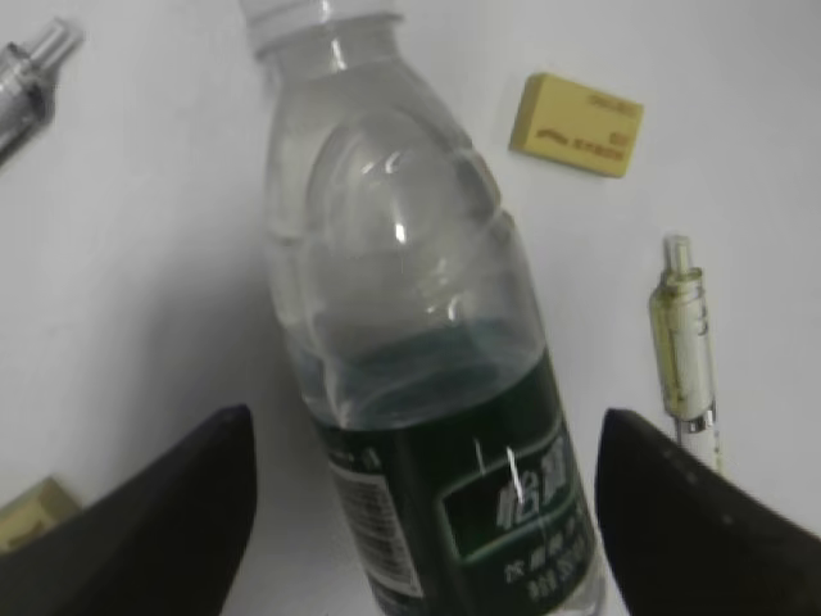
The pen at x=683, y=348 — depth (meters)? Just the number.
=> 0.191
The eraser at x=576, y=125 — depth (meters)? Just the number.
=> 0.163
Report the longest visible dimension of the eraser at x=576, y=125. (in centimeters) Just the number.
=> 3.2
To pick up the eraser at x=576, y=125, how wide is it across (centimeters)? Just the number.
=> 2.0
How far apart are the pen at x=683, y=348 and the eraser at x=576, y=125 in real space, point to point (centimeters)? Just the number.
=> 7.7
